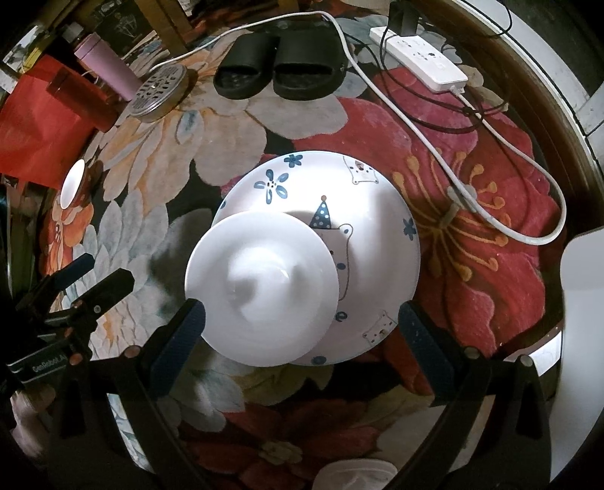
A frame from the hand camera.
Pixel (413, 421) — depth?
18.4 centimeters

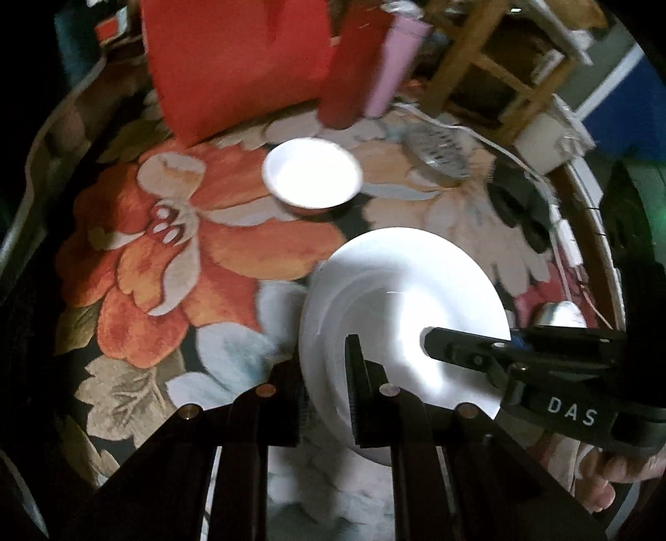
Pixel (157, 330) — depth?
21.7 centimeters

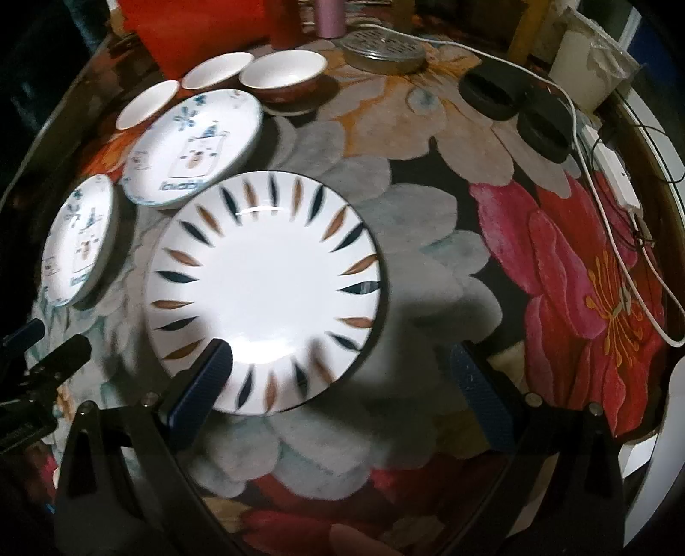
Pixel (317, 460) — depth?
17.0 centimeters

